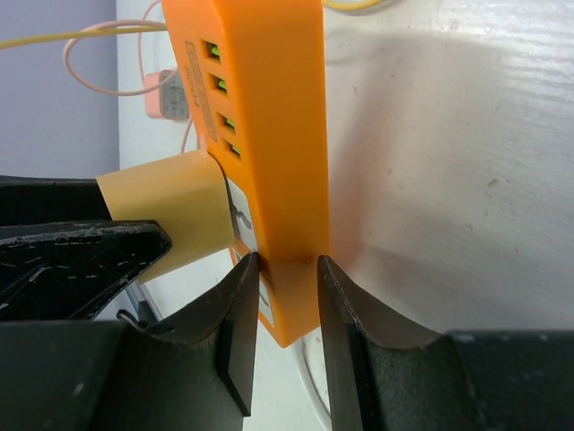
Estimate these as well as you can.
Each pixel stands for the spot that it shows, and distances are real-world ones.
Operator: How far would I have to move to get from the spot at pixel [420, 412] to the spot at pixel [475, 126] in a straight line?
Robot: 11.5 cm
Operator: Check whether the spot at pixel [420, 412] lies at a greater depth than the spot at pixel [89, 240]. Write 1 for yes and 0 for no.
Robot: 0
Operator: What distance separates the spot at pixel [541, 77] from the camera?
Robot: 10.9 cm
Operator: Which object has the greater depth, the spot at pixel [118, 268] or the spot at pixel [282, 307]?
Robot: the spot at pixel [282, 307]
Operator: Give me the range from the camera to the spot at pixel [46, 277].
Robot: 10.7 cm
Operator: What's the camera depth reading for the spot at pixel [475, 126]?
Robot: 12.6 cm
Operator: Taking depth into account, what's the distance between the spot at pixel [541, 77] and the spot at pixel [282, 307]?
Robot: 12.5 cm
